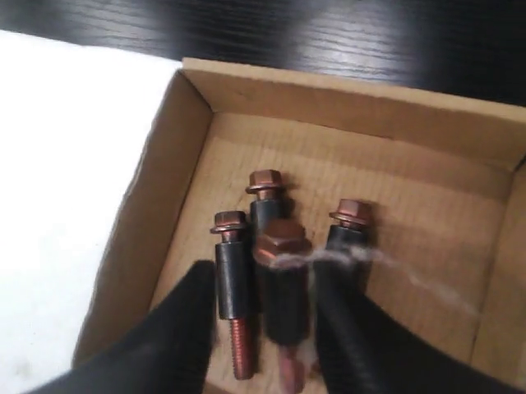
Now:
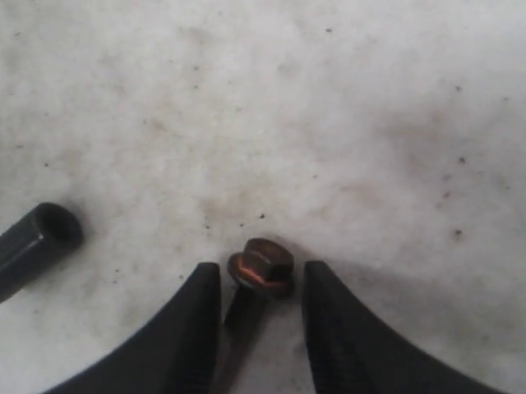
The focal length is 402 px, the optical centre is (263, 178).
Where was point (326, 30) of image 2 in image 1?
out of view
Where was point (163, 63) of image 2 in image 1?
out of view
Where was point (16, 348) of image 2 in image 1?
out of view
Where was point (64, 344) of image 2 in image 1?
out of view
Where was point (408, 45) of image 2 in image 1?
out of view
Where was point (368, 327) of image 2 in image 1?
on the gripper
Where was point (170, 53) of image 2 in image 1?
out of view
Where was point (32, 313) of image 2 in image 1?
out of view
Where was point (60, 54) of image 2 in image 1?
out of view
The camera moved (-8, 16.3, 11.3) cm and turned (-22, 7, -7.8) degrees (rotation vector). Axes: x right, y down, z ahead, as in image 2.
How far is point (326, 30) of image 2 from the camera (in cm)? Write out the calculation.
Match in image 1: out of view, so can't triangulate
Depth by eye: about 11.4 cm
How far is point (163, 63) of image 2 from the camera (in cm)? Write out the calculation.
Match in image 1: out of view, so can't triangulate
Depth by eye: about 12.4 cm
